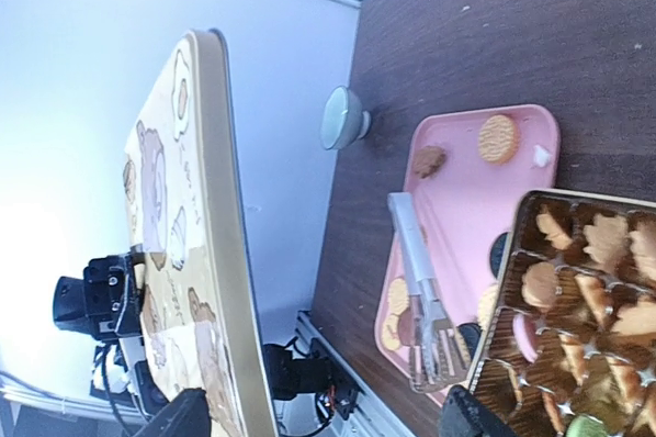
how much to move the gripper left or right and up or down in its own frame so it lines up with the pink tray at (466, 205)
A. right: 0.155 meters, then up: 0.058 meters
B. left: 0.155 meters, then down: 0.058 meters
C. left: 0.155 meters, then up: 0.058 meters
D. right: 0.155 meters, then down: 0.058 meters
D. right: 0.155 meters, then down: 0.058 meters

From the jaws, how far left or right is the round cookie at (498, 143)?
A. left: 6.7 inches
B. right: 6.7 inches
B. right: 6.7 inches

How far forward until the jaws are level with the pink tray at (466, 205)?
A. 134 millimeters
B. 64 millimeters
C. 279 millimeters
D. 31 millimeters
C. 279 millimeters

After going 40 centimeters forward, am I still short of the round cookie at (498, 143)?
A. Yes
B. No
B. No

